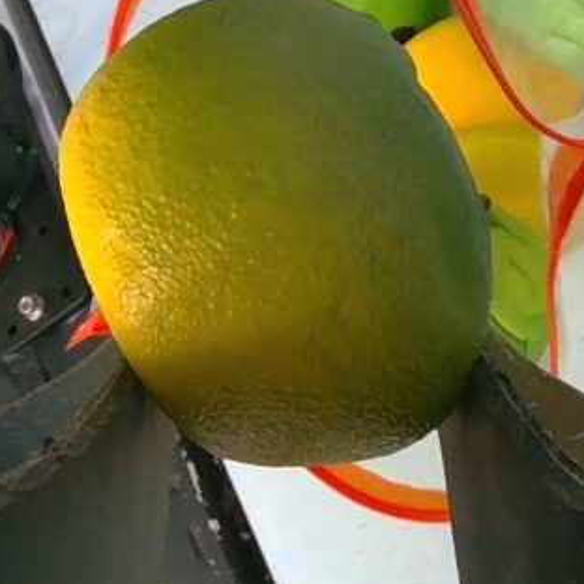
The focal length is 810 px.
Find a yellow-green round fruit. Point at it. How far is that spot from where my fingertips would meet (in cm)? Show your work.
Where the fingertips would meet: at (310, 317), depth ≈ 14.9 cm
Yellow-green round fruit: at (276, 206), depth ≈ 9.7 cm
Forward = object depth − fingertip depth = 9.7 − 14.9 = -5.2 cm
Right of the fingertips ≈ -0.4 cm
Down from the fingertips ≈ -1.9 cm
Straight-line distance = √(forward² + right² + down²) = √((-5.2)² + (-0.4)² + (-1.9)²) = 5.6 cm
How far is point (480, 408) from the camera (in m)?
0.103
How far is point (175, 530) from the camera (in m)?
0.384
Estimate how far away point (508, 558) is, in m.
0.089
